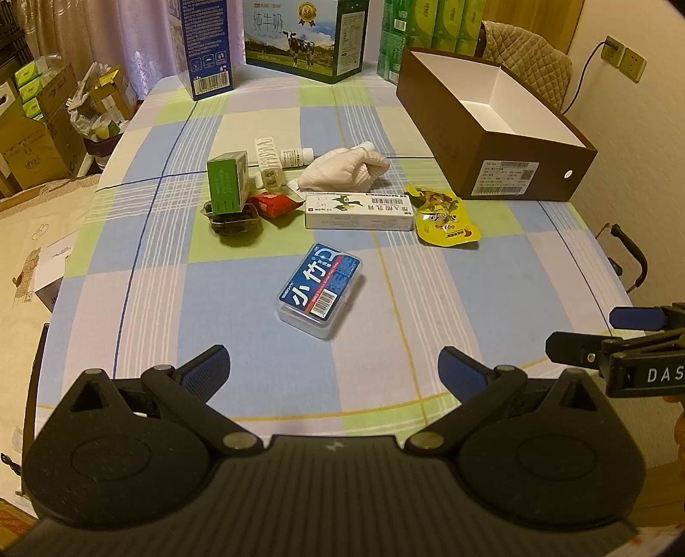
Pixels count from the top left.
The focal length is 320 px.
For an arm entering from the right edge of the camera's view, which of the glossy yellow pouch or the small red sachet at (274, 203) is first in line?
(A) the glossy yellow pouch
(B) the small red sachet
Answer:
(A) the glossy yellow pouch
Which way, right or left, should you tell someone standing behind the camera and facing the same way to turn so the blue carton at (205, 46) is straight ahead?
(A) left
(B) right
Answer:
(A) left
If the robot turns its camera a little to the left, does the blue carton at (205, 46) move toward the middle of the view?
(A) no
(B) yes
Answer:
(B) yes
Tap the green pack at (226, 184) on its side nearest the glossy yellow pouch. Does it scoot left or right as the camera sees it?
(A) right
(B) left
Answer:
(B) left
